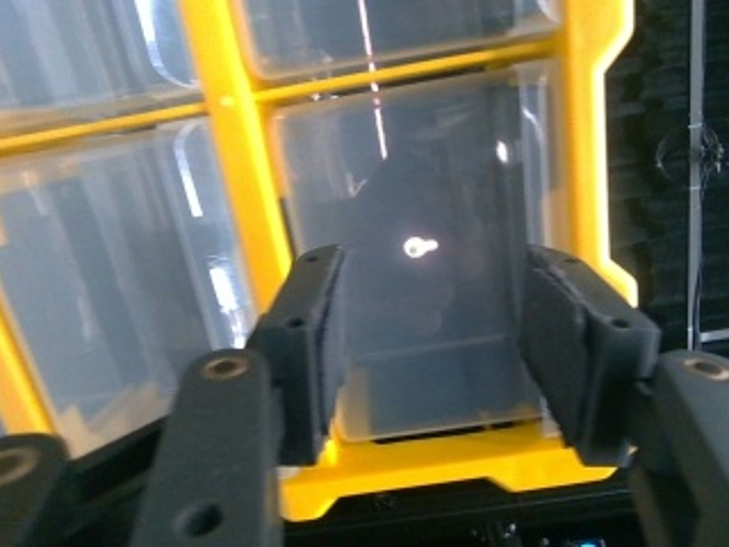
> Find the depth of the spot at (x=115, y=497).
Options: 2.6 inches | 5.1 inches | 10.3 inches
2.6 inches
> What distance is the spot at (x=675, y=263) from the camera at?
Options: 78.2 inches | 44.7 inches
78.2 inches
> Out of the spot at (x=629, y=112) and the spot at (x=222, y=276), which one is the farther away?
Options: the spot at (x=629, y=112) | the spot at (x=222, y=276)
the spot at (x=629, y=112)
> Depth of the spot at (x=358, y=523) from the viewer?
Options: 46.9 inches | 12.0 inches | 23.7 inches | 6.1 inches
46.9 inches
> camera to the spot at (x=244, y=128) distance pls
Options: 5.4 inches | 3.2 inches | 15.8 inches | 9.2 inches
5.4 inches
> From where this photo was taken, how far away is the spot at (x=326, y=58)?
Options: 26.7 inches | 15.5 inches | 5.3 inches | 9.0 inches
5.3 inches
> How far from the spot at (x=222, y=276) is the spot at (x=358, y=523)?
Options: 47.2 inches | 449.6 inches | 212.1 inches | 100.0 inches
47.2 inches
